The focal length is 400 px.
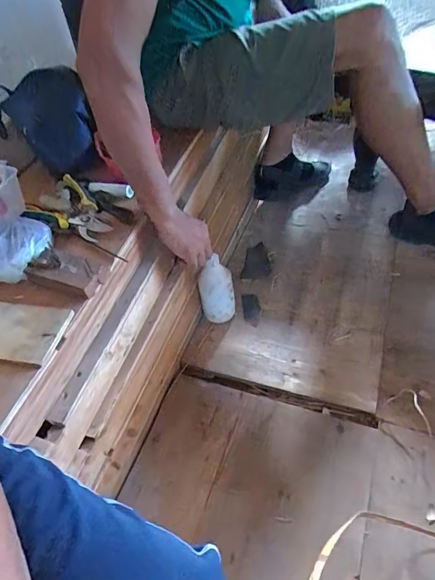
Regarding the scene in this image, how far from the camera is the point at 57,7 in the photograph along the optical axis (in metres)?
0.797

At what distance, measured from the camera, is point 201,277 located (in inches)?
31.86

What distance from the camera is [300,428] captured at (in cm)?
71.1

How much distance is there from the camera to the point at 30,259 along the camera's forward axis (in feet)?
2.053

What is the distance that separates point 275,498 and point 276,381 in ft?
0.692

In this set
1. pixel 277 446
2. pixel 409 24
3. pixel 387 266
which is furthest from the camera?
pixel 409 24

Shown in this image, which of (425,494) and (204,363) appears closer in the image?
(425,494)

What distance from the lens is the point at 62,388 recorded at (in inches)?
22.60

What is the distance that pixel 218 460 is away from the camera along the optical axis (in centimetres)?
71.3

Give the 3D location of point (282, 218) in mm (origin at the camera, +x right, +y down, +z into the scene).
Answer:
(190, -208, 1168)

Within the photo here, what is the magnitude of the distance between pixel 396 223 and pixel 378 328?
0.331 m

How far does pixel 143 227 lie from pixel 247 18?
467 millimetres

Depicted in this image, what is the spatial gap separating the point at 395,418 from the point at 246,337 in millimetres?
323

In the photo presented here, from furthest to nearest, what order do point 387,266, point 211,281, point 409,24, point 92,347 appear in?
point 409,24 > point 387,266 > point 211,281 > point 92,347

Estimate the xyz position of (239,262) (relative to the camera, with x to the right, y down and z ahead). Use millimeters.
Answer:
(60, -75, 1089)

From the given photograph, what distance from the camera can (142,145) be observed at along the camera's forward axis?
63.1cm

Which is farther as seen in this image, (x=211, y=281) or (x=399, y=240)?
(x=399, y=240)

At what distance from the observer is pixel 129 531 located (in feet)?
0.987

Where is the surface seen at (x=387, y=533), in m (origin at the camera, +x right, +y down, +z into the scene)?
(0.253, 0.364, 0.595)

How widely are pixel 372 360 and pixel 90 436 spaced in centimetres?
53.4

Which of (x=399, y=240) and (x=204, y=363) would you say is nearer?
(x=204, y=363)

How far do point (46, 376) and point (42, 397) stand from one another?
29mm

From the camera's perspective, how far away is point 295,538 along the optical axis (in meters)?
0.626
